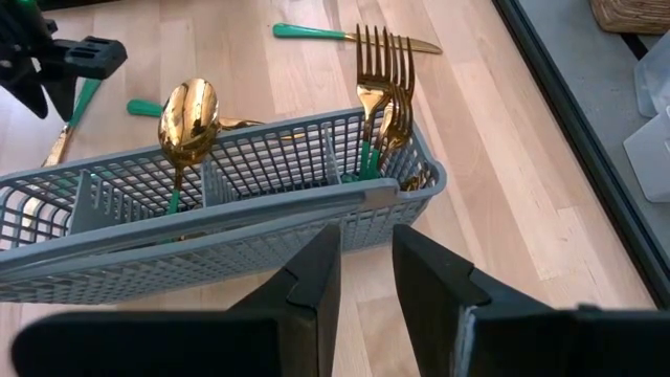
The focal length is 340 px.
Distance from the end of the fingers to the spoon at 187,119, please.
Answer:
0.206 m.
